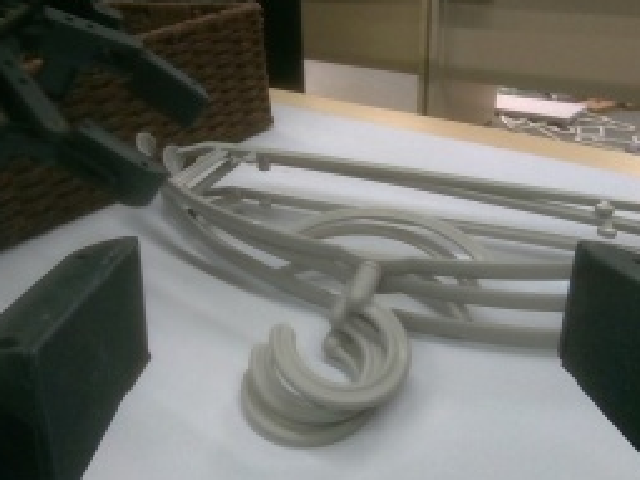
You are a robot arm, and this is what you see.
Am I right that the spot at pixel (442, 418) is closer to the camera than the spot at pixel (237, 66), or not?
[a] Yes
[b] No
a
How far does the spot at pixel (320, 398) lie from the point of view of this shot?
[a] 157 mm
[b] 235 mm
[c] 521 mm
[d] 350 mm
b
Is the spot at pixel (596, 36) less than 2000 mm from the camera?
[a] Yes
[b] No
a
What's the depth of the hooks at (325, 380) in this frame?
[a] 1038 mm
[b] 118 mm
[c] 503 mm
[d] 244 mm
d
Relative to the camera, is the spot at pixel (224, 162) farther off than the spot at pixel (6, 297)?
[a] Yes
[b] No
a
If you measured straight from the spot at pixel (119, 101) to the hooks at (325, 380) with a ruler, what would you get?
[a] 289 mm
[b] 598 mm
a
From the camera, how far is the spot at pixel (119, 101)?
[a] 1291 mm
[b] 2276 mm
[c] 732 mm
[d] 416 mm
d
